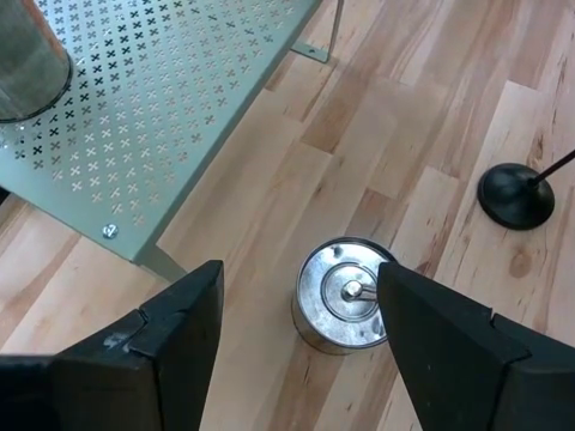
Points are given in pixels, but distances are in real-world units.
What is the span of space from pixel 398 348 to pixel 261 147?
33.4 centimetres

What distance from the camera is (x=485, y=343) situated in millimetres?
66

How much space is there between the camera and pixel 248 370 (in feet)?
1.057

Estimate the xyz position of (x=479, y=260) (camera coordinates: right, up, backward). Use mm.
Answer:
(176, -41, -364)

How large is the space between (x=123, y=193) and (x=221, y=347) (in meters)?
0.165

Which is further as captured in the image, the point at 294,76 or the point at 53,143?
the point at 294,76

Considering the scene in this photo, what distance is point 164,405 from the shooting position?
0.063 meters

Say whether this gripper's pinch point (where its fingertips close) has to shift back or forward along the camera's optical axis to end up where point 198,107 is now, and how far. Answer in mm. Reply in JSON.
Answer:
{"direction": "forward", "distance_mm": 149}

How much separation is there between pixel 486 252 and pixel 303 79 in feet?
0.861

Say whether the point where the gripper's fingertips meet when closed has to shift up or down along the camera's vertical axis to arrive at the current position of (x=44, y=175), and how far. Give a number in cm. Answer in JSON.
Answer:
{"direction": "up", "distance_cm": 4.6}

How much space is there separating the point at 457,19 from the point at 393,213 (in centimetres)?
27.9

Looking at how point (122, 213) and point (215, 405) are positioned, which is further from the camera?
point (215, 405)

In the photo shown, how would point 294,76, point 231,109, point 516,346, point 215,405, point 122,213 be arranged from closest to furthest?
point 516,346
point 122,213
point 231,109
point 215,405
point 294,76

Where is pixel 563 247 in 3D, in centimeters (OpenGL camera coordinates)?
(25.6, -3.0, -37.1)

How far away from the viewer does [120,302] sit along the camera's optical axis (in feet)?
1.118

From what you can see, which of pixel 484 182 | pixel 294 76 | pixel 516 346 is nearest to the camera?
pixel 516 346

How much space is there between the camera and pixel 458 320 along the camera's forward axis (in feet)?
0.241

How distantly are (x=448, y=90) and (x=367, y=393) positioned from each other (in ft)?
1.082

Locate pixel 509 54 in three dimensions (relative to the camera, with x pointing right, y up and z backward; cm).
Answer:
(25.7, 18.7, -46.2)

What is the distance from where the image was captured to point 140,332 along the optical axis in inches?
2.56

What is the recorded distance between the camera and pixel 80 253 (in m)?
0.357

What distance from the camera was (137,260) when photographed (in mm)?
220

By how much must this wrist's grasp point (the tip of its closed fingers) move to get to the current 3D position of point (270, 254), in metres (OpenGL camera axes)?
(-0.021, -0.016, -0.252)

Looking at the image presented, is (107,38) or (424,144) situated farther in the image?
(424,144)

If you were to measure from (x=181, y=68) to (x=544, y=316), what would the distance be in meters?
0.363

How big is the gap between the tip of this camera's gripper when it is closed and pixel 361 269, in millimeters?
168

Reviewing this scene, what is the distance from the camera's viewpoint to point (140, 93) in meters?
0.263
